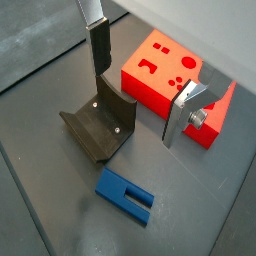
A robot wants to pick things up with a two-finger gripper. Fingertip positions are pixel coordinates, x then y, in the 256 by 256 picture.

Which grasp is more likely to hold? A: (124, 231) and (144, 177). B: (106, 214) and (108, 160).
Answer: A

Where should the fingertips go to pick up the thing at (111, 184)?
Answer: [[116, 217], [130, 176]]

